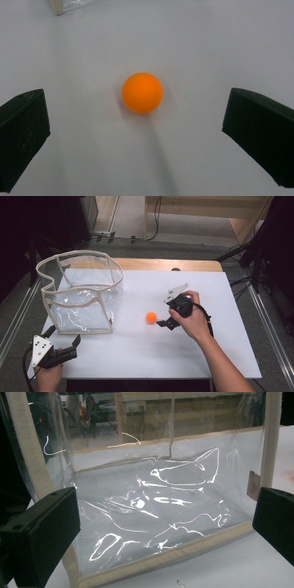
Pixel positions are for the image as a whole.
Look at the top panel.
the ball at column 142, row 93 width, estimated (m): 0.04
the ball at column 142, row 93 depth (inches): 6
